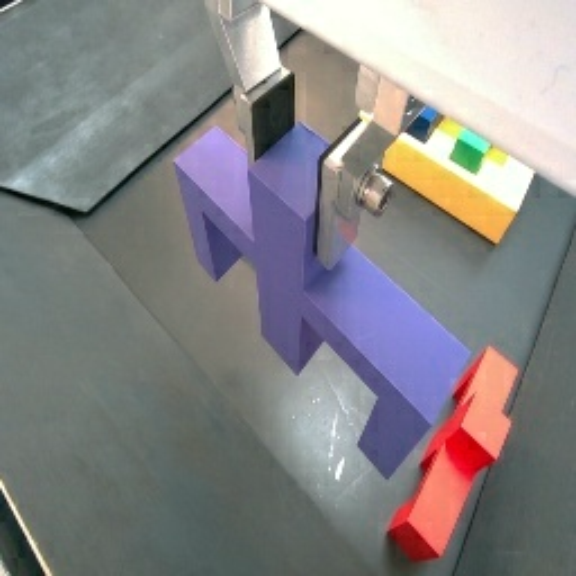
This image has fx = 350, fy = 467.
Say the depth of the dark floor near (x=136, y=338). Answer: approx. 38.8 cm
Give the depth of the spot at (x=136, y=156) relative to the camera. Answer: approx. 53.8 cm
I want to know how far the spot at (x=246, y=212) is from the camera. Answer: approx. 16.9 cm
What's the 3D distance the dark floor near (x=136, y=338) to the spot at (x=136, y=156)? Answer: approx. 25.3 cm
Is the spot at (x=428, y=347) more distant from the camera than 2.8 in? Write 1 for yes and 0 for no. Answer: 1
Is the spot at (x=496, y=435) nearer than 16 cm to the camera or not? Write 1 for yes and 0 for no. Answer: 0
